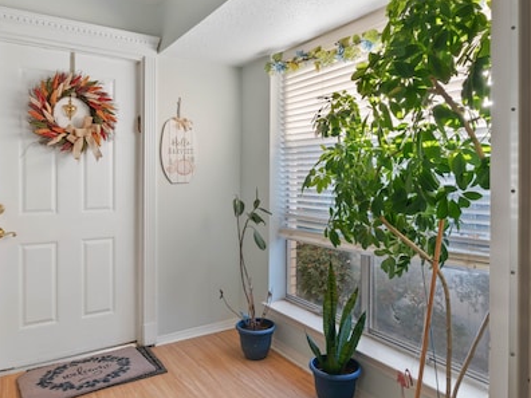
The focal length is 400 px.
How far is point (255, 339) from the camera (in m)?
2.631
